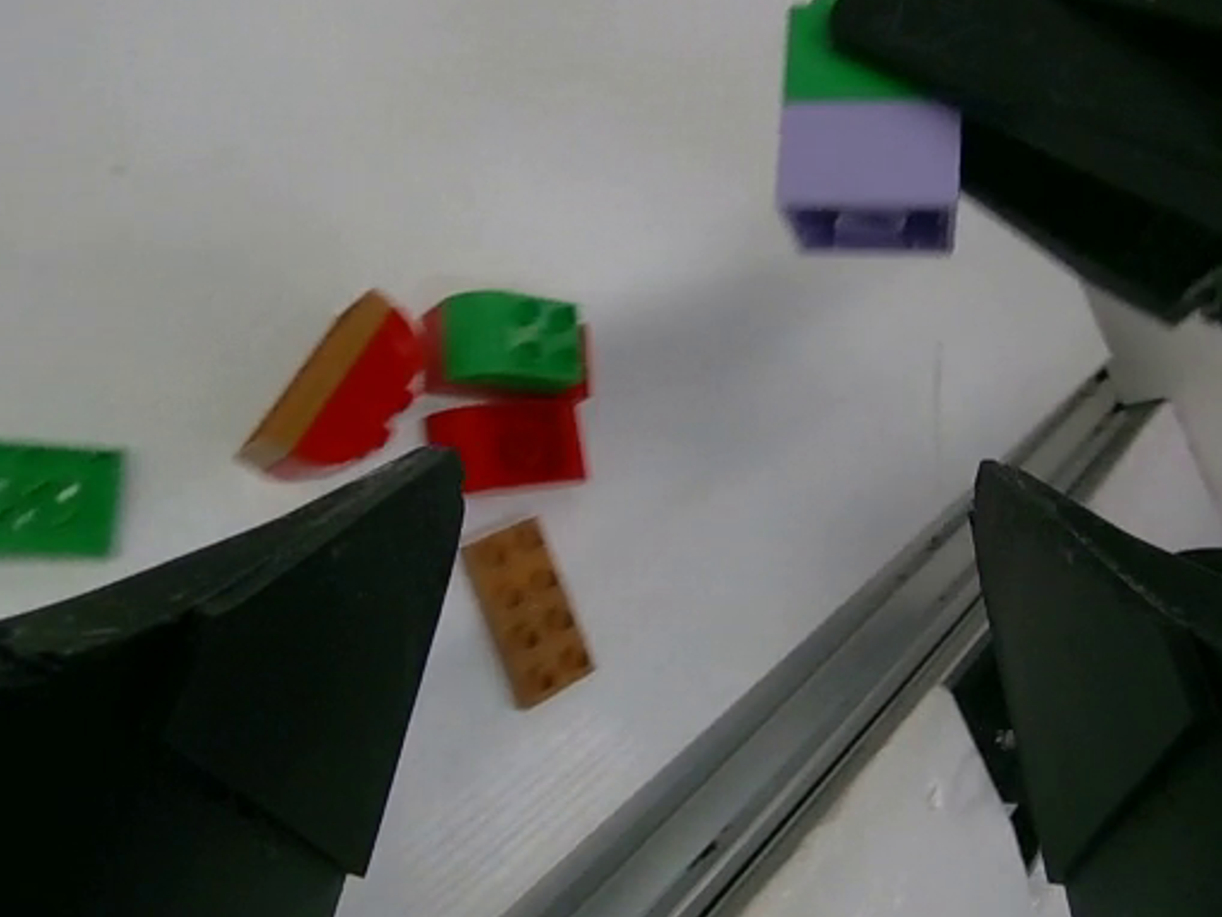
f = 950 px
Prompt: For the lavender brick at pixel (x=870, y=178), the stationary target, which direction must the green brick at pixel (x=46, y=498) be moved horizontally in the image?
A: left
B: right
Response: B: right

Prompt: Moving the green lego at pixel (x=822, y=75) toward the green brick at pixel (x=46, y=498): up or down, as seen in the picture?
A: down
B: up
Response: A: down

Prompt: Does the lavender brick at pixel (x=870, y=178) have a width below 1 centimeter?
A: Yes
B: No
Response: B: No

